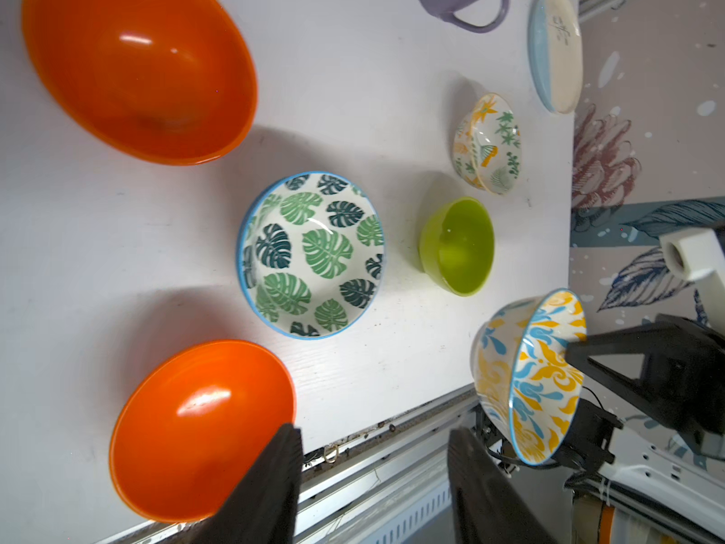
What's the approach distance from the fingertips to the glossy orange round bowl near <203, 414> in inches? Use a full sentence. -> The forward offset of the glossy orange round bowl near <203, 414> from the gripper's fingertips along the gripper's axis is 3.9 inches.
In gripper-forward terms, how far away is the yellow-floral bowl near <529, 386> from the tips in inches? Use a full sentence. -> Along the tool axis, the yellow-floral bowl near <529, 386> sits beyond the tool tip by 5.2 inches.
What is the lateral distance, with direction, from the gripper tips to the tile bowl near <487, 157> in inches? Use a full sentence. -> To be in line with the tile bowl near <487, 157>, the fingertips should slide 6.4 inches to the right.
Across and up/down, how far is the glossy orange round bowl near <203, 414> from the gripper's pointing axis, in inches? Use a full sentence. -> In the gripper's frame, pointing the fingers straight at the glossy orange round bowl near <203, 414> calls for a shift of 5.3 inches to the left and 4.4 inches down.
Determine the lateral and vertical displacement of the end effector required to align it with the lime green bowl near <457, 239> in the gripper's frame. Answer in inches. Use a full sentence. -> To center the lime green bowl near <457, 239> on the tool axis, the gripper moves 4.1 inches to the right and 2.5 inches down.
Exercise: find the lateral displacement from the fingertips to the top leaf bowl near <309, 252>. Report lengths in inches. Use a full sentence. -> The lateral shift required before the jaws line up with the top leaf bowl near <309, 252> is 2.5 inches to the left.
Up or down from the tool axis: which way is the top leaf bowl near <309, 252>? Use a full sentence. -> In gripper coordinates, the vertical direction toward the top leaf bowl near <309, 252> is down.
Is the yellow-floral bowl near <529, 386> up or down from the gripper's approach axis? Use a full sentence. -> For pointing at the yellow-floral bowl near <529, 386>, the required vertical shift in the gripper frame is down.
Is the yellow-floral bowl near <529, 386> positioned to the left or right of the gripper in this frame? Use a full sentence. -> To reach the yellow-floral bowl near <529, 386>, the hand has to go right.
